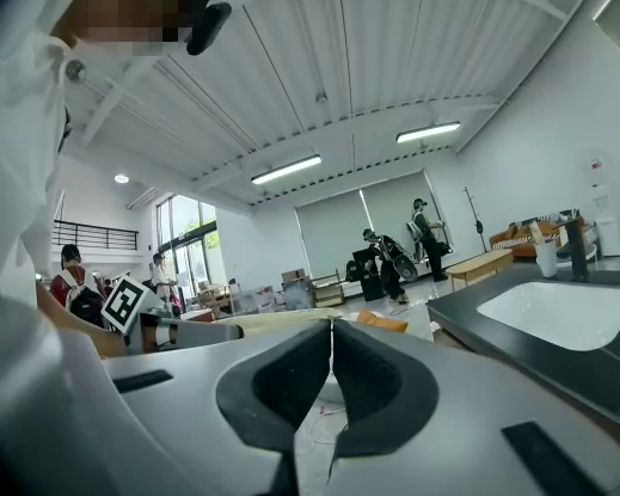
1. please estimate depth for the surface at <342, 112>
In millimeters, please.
2051 mm
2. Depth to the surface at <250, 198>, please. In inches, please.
172.3 in
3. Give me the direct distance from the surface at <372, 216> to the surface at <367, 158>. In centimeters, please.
144.1 cm
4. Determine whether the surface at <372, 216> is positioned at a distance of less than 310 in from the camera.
yes
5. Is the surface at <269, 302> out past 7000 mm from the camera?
no
